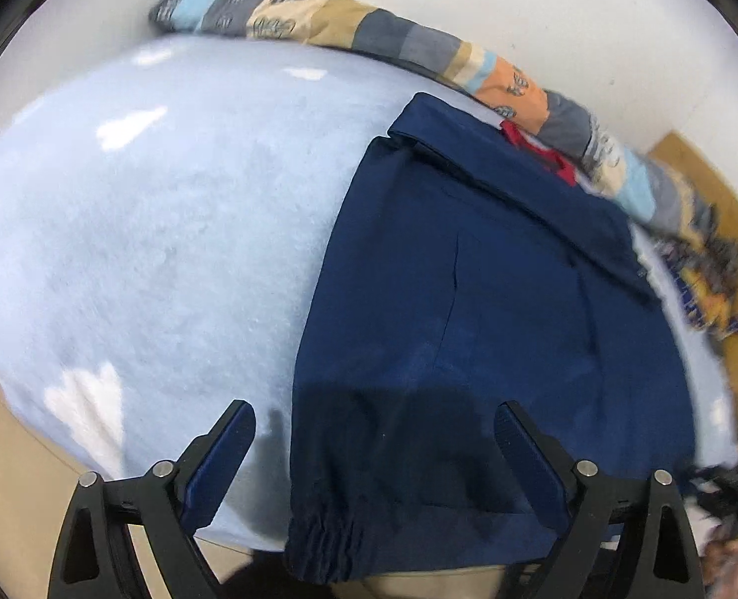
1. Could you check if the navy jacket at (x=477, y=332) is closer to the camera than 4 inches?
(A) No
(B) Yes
A
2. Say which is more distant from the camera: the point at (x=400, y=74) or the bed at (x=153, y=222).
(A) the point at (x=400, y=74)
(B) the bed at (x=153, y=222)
A
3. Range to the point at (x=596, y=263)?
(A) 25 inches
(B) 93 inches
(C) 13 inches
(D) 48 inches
C
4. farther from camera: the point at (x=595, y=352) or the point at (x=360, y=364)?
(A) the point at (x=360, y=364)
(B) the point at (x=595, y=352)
B
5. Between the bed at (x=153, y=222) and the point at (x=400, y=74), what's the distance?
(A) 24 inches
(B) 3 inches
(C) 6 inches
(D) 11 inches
A
